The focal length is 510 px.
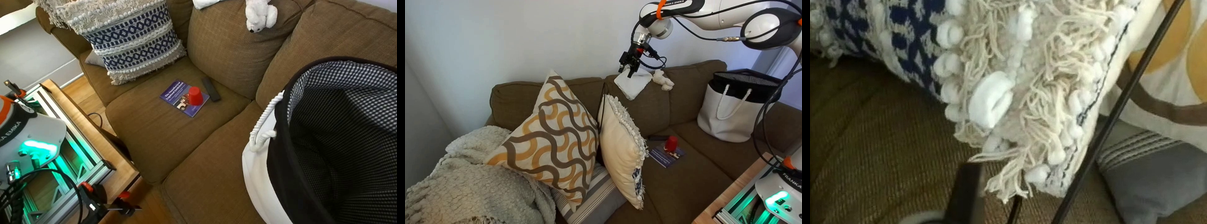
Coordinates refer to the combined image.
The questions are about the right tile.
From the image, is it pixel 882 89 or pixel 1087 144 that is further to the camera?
pixel 882 89

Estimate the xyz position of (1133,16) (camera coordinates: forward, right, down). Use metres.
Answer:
(0.298, 0.073, -0.055)

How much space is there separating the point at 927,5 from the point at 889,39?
0.08 metres

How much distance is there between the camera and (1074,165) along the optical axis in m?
0.32

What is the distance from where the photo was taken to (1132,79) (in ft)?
1.07

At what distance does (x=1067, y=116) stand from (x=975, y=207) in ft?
0.56

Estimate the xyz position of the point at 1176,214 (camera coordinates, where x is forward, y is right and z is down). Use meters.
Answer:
(0.567, 0.190, 0.116)

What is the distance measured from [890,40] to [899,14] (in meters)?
0.03

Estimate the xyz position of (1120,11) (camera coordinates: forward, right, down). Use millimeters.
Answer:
(290, 64, -58)

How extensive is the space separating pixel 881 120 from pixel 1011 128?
0.22m

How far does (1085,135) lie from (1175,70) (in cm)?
14.3

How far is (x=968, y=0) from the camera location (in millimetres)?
310

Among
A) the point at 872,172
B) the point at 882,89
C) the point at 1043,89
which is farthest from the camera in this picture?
the point at 882,89

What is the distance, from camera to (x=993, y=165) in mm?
335

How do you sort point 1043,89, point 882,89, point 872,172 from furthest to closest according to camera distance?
point 882,89 → point 872,172 → point 1043,89

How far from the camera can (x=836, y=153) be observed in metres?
0.47

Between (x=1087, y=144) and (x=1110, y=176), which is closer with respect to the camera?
(x=1087, y=144)

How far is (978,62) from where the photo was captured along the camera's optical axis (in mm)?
306

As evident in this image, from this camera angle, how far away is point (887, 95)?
0.51 meters

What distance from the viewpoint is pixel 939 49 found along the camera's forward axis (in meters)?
0.35

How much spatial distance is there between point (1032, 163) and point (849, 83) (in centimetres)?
29.1

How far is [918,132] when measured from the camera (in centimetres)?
48.3
